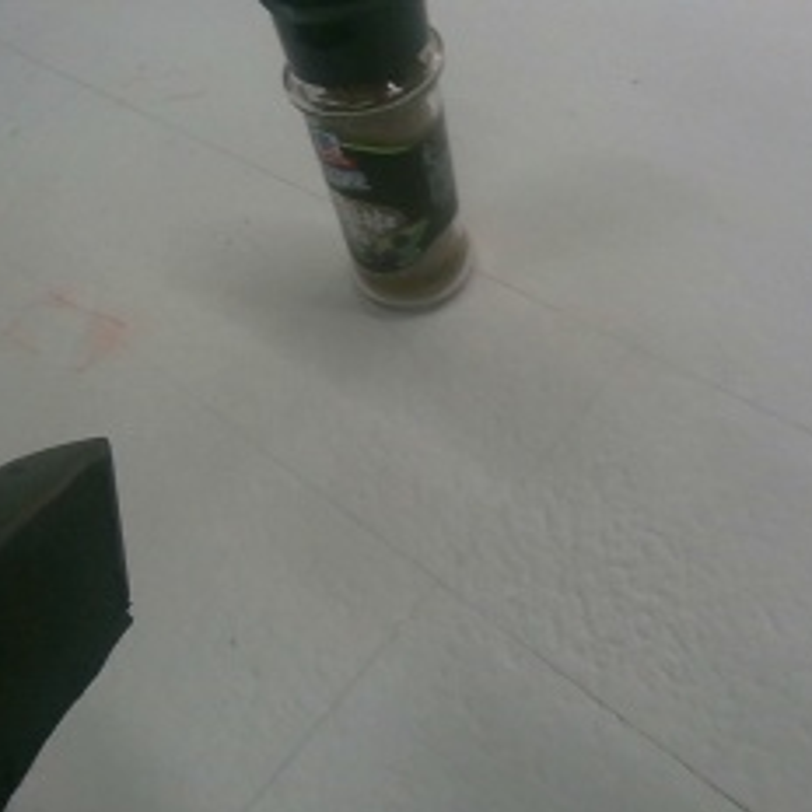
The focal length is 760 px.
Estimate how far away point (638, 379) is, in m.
0.222
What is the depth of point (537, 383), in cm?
22.7
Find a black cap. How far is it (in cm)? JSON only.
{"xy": [351, 40], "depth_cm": 17.5}
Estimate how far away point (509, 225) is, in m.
0.266
